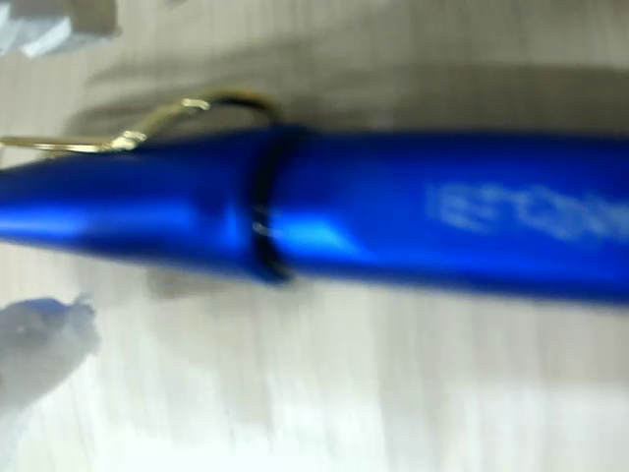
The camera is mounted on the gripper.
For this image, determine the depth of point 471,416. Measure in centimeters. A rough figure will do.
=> 6 cm
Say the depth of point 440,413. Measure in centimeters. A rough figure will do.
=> 6 cm
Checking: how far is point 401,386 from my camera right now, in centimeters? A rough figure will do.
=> 7 cm
